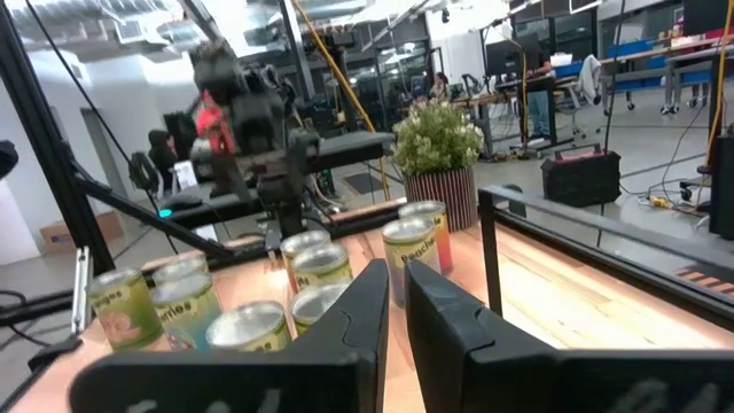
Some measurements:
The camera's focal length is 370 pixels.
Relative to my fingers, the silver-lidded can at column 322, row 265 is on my left.
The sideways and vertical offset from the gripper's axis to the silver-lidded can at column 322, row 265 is 0.057 metres left and 0.143 metres down.
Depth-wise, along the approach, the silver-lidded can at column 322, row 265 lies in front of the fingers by 0.261 metres.
